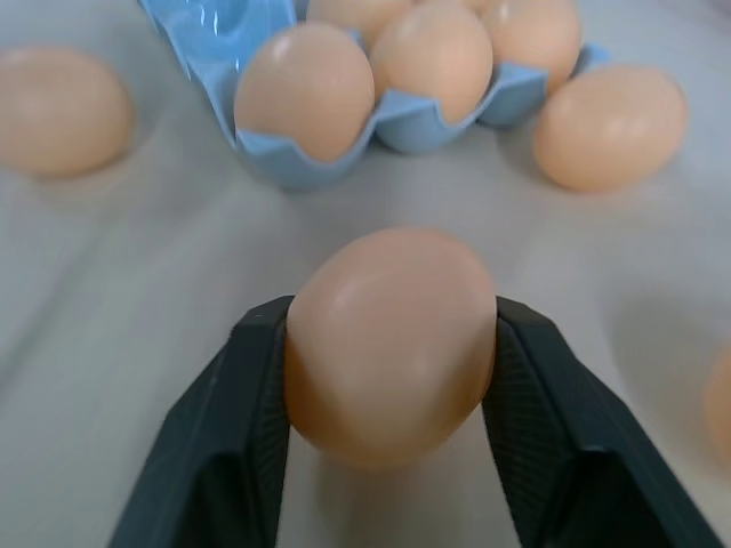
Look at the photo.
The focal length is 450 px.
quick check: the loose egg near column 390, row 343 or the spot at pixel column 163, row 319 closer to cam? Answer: loose egg near column 390, row 343
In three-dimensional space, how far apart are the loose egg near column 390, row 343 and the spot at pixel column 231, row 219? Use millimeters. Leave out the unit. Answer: 86
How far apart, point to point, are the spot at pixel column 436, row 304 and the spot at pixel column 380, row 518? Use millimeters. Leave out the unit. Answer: 39
